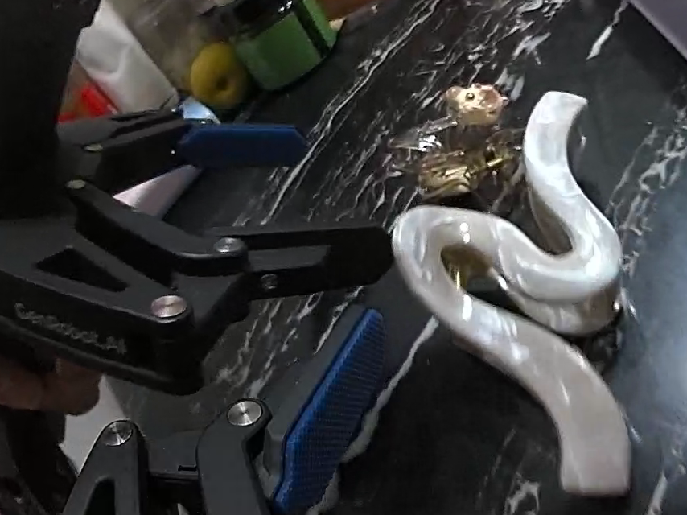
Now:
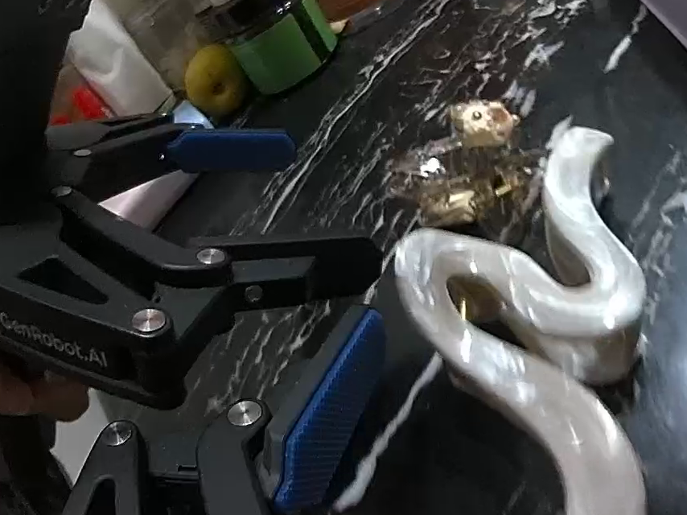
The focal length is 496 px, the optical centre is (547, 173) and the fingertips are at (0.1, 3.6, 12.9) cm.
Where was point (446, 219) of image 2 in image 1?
[443, 190]
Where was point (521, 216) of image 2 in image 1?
[511, 187]
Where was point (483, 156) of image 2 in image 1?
[476, 134]
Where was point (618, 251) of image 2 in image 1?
[594, 217]
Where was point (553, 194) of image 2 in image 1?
[534, 162]
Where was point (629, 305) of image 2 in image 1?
[606, 267]
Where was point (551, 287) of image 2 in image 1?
[536, 255]
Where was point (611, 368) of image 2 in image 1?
[594, 322]
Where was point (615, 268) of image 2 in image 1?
[593, 234]
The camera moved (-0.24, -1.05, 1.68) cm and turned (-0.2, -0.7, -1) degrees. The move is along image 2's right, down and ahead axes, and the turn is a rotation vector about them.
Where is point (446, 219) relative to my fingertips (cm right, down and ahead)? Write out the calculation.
In image 1: (443, 190)
Lens distortion: small
Without the rotation = (443, 190) rotated by (0.2, 0.7, 1) degrees = (449, 186)
Shift in y = 186 − 219 = -33 px
Pixels from centre = 186 − 173 = 13 px
Depth = (focal length × move down − pixels from centre × move ahead) / shift = (496 × (-1.05) − 13 × 1.68) / (-33) = (-520.8 − 21.84) / (-33) = -542.64 / (-33) = 16.4 cm
Right of the camera = (x − centre x) × depth / focal length = (446 − 547) × 16.4 / 496 = -3.3 cm
Down from the camera = (y − centre y) × depth / focal length = (219 − 173) × 16.4 / 496 = 1.5 cm
Offset = (right, down, depth) − fingertips = (-3.3, 1.5, 16.4) − (0.1, 3.6, 12.9) = (-3.4, -2.1, 3.5) cm
Between the fingers? no
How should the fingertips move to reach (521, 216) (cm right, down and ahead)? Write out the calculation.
In image 1: (511, 187)
Lens distortion: small
Without the rotation = (511, 187) rotated by (0.2, 0.7, 1) degrees = (517, 185)
Shift in y = 185 − 216 = -31 px
Pixels from centre = 185 − 173 = 12 px
Depth = (focal length × move down − pixels from centre × move ahead) / shift = (496 × (-1.05) − 12 × 1.68) / (-31) = (-520.8 − 20.16) / (-31) = -540.96 / (-31) = 17.5 cm
Right of the camera = (x − centre x) × depth / focal length = (521 − 547) × 17.5 / 496 = -0.9 cm
Down from the camera = (y − centre y) × depth / focal length = (216 − 173) × 17.5 / 496 = 1.5 cm
Offset = (right, down, depth) − fingertips = (-0.9, 1.5, 17.5) − (0.1, 3.6, 12.9) = (-1.0, -2.1, 4.6) cm
Between the fingers? no
